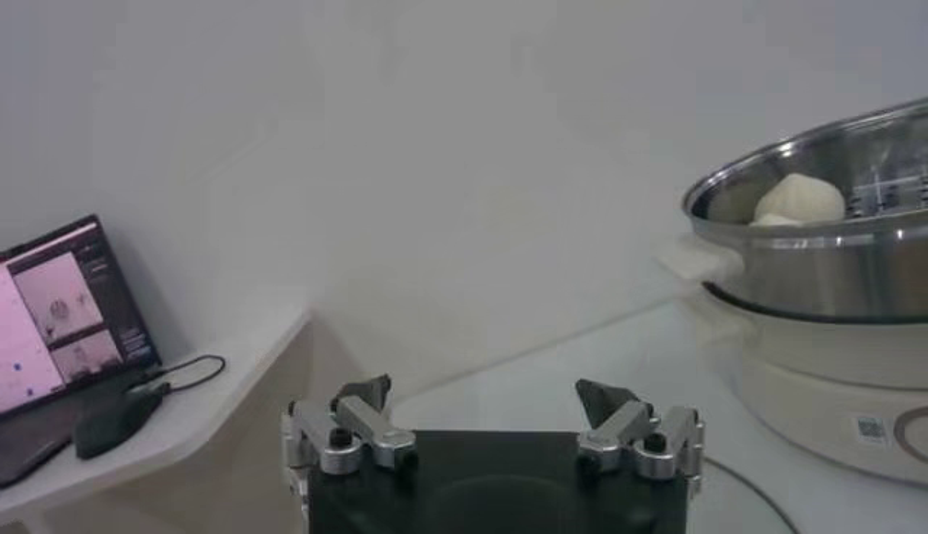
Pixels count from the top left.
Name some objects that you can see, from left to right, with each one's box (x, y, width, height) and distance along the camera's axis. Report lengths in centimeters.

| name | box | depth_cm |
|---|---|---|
| black laptop | [0, 216, 160, 272] | 73.3 |
| black computer mouse | [72, 385, 98, 75] | 49.1 |
| white electric cooker | [661, 99, 267, 386] | 32.8 |
| stainless steel steamer pot | [682, 99, 246, 225] | 29.9 |

